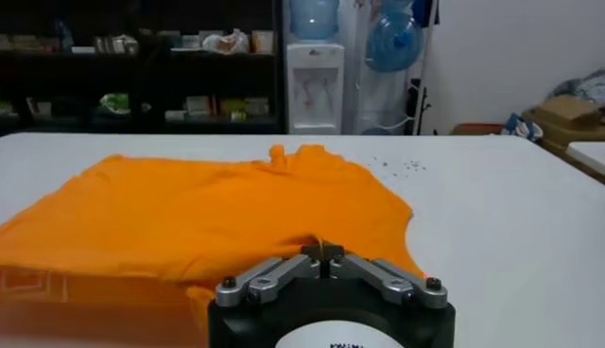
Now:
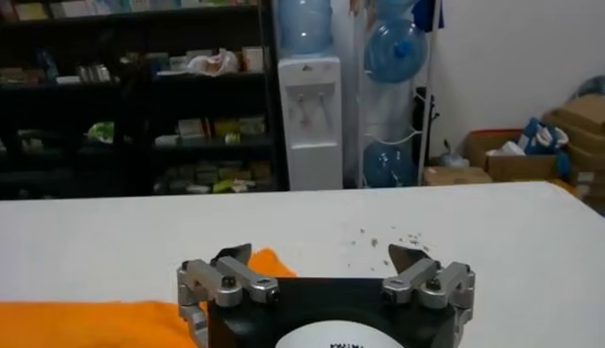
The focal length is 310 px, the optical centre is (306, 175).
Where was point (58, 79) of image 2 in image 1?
[73, 49]
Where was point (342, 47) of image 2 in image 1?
[346, 37]
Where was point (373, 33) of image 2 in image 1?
[376, 24]
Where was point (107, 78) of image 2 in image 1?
[122, 51]
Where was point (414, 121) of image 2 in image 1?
[407, 109]
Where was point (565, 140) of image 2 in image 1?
[540, 134]
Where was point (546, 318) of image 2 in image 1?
[507, 202]
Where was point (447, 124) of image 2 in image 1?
[437, 116]
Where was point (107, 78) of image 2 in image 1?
[121, 50]
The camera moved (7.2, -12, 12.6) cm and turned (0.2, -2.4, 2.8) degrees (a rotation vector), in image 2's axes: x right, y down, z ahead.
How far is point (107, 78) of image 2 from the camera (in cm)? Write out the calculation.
In image 1: (122, 51)
Lens distortion: small
Without the rotation = (122, 51) rotated by (-0.2, 2.4, -2.8) degrees = (134, 64)
Parallax in x = 134 - 107 = 27 px
Pixels from centre = 134 - 306 = -172 px
Depth = (focal length * move right - pixels from centre * move ahead) / parallax = (310 * 7.2 - (-172) * 12.6) / 27 = (2232 - (-2167.2)) / 27 = 4399.2 / 27 = 162.9 cm
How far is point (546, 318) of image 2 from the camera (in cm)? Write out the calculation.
In image 1: (507, 202)
Lens distortion: small
Without the rotation = (507, 202) rotated by (-0.2, 2.4, -2.8) degrees = (527, 193)
Parallax in y = 193 - 318 = -125 px
Pixels from centre = 193 - 175 = 18 px
Depth = (focal length * move down - pixels from centre * move ahead) / parallax = (310 * (-12) - 18 * 12.6) / (-125) = (-3720 - 226.8) / (-125) = -3946.8 / (-125) = 31.6 cm
